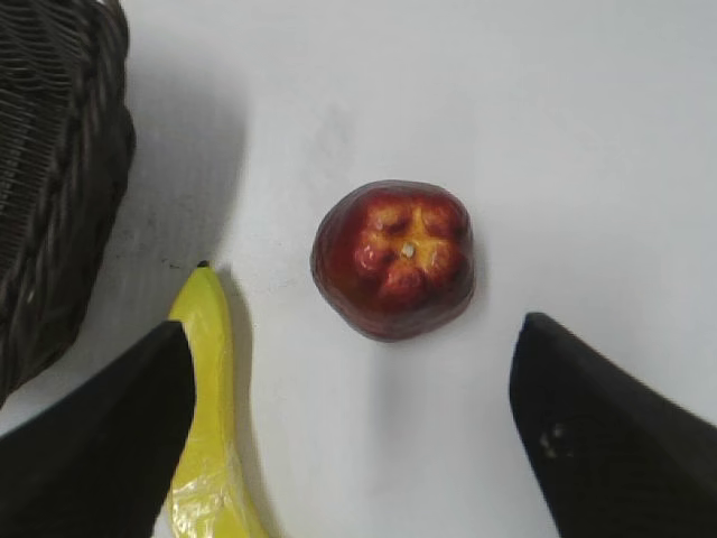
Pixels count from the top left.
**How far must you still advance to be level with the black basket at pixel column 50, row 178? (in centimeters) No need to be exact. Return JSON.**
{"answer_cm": 6}

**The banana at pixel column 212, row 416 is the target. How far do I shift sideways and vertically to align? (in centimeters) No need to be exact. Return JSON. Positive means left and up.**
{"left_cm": 6, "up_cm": -9}

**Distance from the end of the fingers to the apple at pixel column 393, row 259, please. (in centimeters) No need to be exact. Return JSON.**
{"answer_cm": 7}

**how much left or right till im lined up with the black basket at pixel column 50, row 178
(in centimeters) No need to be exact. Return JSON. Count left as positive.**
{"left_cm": 9}

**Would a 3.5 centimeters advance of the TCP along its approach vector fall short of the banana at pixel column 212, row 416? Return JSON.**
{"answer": true}

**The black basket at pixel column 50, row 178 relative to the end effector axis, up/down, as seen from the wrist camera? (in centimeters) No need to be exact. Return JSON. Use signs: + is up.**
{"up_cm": 2}

